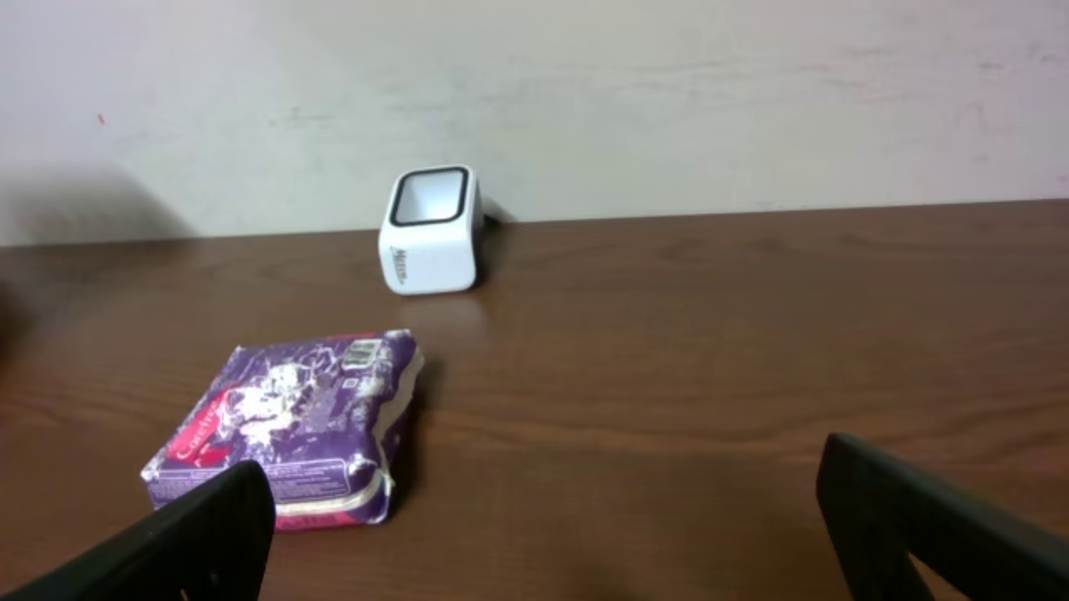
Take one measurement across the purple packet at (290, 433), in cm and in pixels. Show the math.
Real size ≈ 12.8 cm
Edge pixels: (167, 441), (404, 426)
Size in pixels = √((404 - 167)² + (441 - 426)²) = 237 px
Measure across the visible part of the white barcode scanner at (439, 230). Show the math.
Real size ≈ 9.1 cm
Edge pixels: (379, 230), (478, 230)
Size in pixels = 478 - 379 = 99 px
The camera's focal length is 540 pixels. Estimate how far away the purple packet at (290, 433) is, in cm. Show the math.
Depth = focal length × real size / size in pixels = 540 × 12.8 / 237 = 29.2 cm
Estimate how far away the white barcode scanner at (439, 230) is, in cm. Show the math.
Depth = focal length × real size / size in pixels = 540 × 9.1 / 99 = 49.6 cm
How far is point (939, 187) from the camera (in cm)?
53.1
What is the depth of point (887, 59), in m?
0.48
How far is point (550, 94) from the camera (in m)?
0.56
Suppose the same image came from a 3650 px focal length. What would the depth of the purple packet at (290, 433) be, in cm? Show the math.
Depth = focal length × real size / size in pixels = 3650 × 12.8 / 237 = 197.1 cm
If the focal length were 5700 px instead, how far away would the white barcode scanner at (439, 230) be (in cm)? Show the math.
Depth = focal length × real size / size in pixels = 5700 × 9.1 / 99 = 523.9 cm
